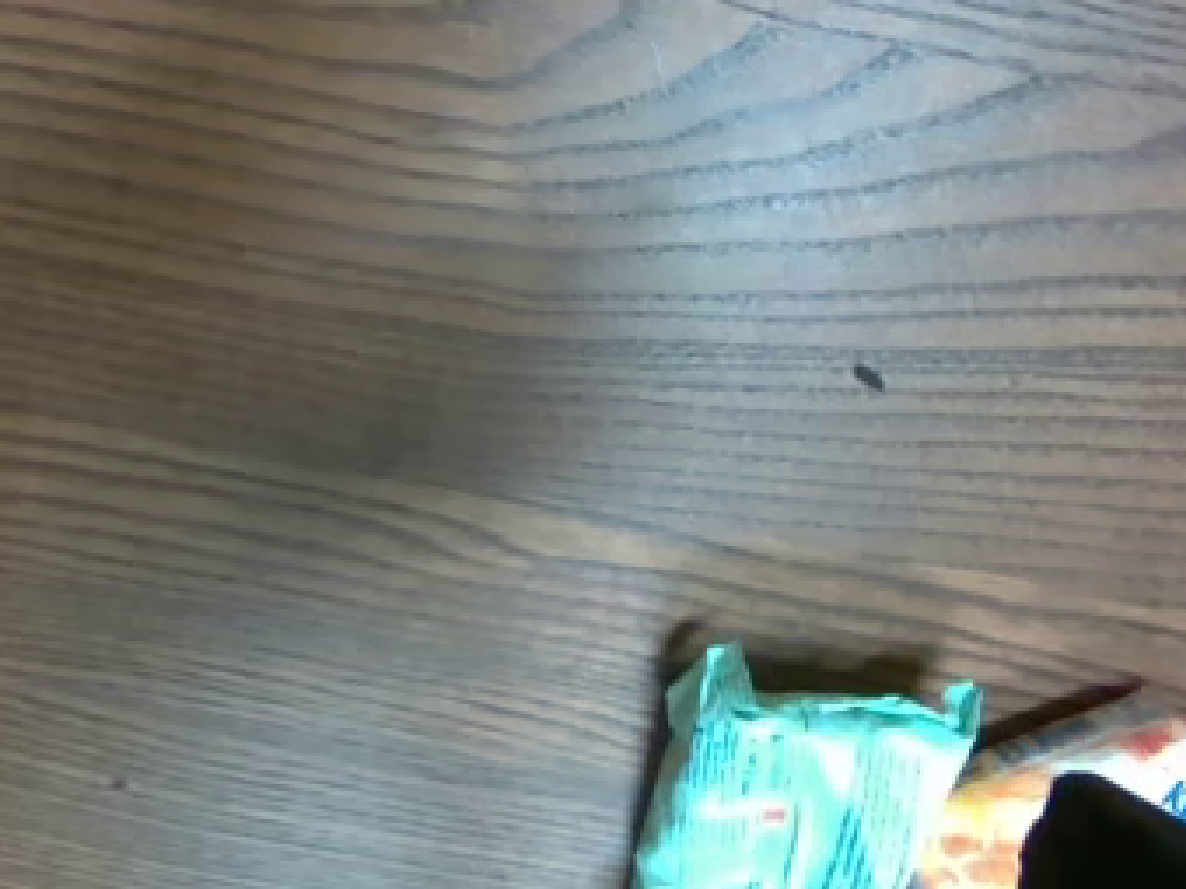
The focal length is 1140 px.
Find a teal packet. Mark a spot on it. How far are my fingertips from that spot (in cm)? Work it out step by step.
Where the fingertips would meet: at (462, 826), depth ≈ 9.5 cm
Teal packet: at (806, 782), depth ≈ 26.9 cm
Ahead = object depth - fingertip depth = 26.9 - 9.5 = 17.4 cm
Right of the fingertips ≈ 8.0 cm
Down from the fingertips ≈ 5.1 cm
Total distance = √(ahead² + right² + down²) = √(17.4² + 8.0² + 5.1²) = 19.8 cm
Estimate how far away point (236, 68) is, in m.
0.259
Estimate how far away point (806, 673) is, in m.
0.292
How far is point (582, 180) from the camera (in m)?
0.264
